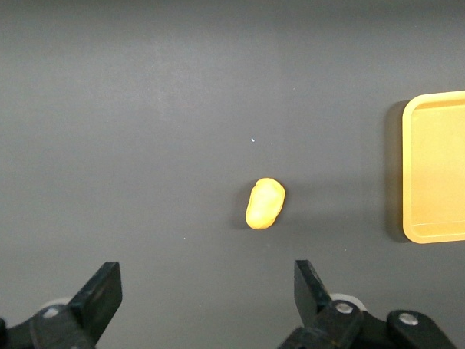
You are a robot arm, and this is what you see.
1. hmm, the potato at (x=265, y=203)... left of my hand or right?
Right
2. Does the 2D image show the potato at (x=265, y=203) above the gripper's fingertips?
Yes
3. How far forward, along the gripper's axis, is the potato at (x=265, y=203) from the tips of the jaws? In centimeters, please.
33.4 centimetres
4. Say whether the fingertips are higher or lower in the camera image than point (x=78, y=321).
Higher
